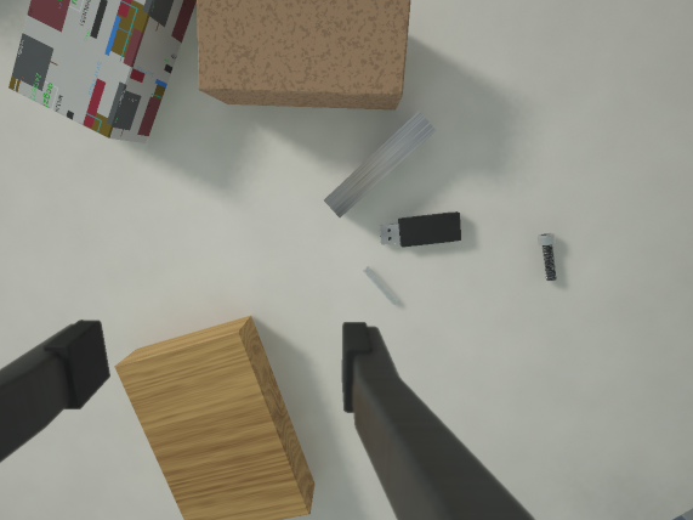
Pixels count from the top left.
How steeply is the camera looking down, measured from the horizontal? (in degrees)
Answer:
78
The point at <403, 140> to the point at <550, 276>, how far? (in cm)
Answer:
12.2
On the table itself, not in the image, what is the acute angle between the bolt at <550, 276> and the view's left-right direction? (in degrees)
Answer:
78
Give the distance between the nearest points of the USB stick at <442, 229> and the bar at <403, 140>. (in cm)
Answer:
2.1
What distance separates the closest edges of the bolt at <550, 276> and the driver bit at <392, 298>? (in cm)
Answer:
8.9
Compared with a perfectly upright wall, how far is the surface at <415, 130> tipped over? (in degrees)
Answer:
90
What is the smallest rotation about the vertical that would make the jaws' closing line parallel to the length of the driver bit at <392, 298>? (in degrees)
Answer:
48
